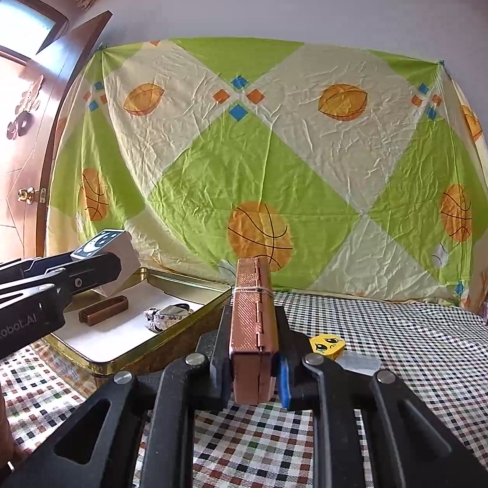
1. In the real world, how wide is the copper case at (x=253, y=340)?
18 millimeters
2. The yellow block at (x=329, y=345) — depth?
246 millimeters
